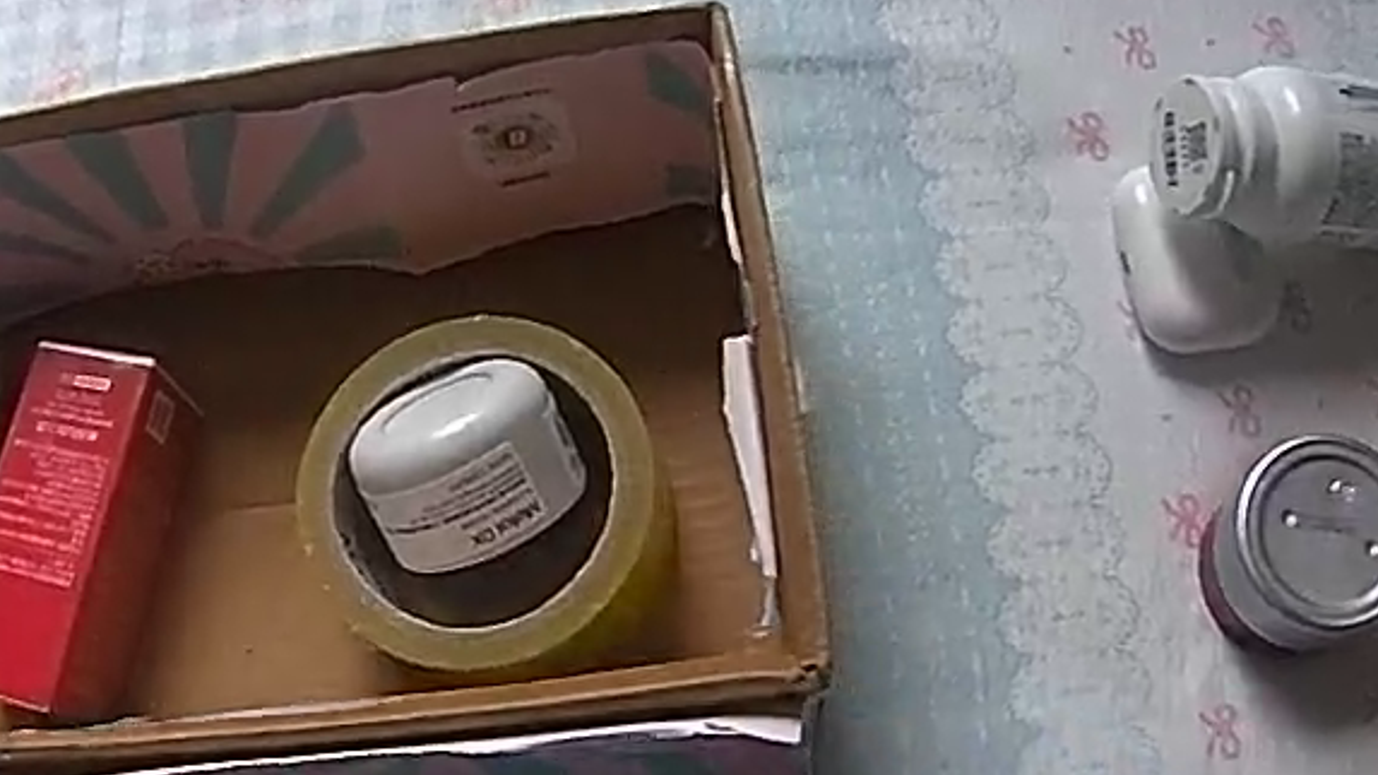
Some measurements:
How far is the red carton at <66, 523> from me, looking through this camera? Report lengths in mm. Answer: 389 mm
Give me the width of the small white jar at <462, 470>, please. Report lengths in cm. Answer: 5.4 cm
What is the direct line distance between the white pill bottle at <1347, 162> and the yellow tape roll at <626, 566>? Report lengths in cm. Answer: 22.0 cm
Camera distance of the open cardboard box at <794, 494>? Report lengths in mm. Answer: 313 mm
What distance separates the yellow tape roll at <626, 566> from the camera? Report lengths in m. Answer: 0.367 m
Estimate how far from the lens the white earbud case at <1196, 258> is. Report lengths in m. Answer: 0.398 m
